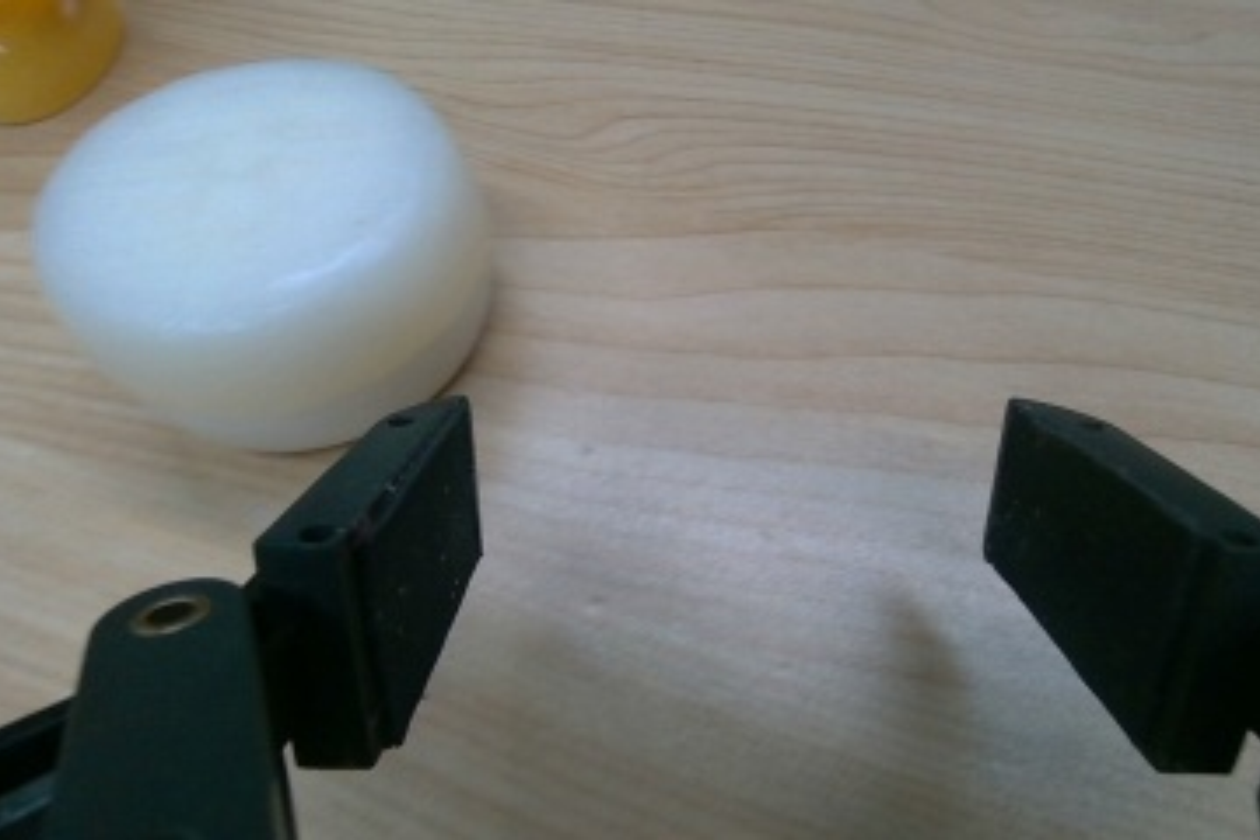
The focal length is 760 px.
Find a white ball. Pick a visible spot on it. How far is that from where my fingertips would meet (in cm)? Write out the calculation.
Where the fingertips would meet: at (731, 464), depth ≈ 11.2 cm
White ball: at (260, 218), depth ≈ 11.1 cm
Forward = object depth - fingertip depth = 11.1 - 11.2 = -0.1 cm
Right of the fingertips ≈ -6.9 cm
Down from the fingertips ≈ -3.6 cm
Distance = sqrt(forward^2 + right^2 + down^2) = sqrt((-0.1)^2 + (-6.9)^2 + (-3.6)^2) = 7.8 cm
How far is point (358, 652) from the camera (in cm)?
6.4
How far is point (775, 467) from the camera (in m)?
0.131
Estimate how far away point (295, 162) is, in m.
0.116
